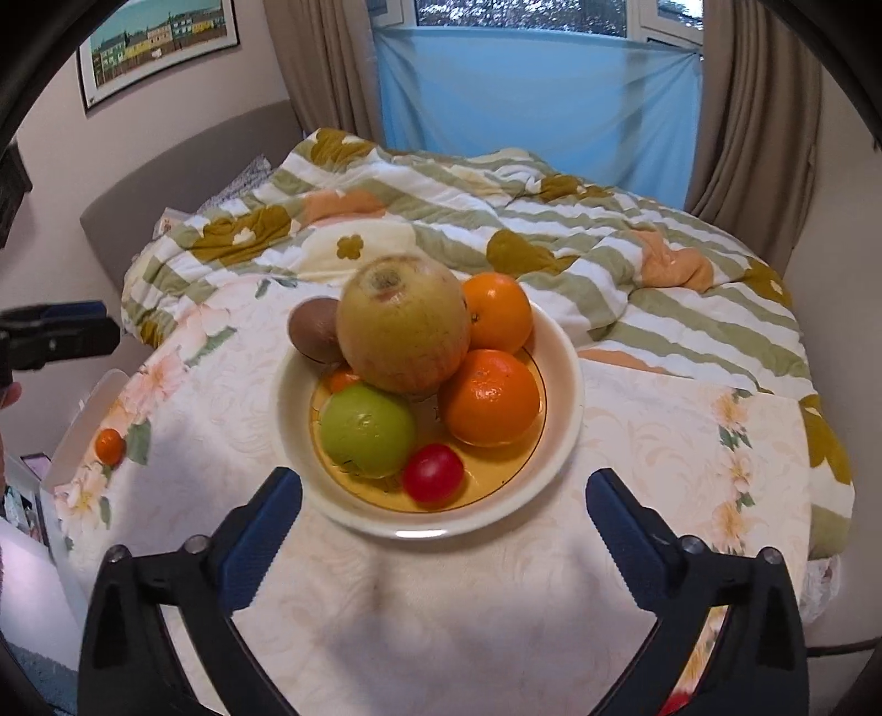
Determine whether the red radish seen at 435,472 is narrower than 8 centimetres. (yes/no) Yes
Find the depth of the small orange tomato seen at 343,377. 21.2 centimetres
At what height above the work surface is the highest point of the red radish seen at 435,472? 3.1 centimetres
